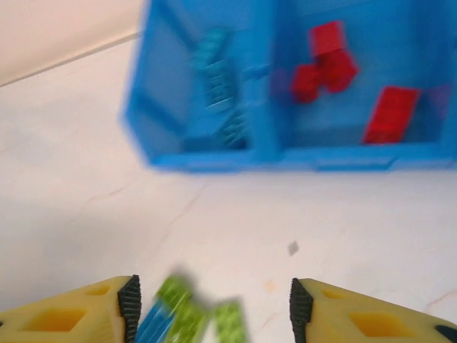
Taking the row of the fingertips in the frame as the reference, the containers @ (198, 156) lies above it.
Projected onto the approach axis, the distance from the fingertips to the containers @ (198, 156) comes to 25 centimeters.
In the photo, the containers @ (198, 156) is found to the left of the gripper.
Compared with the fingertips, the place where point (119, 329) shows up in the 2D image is lower.
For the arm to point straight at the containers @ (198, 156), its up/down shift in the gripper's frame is 5 centimeters down.
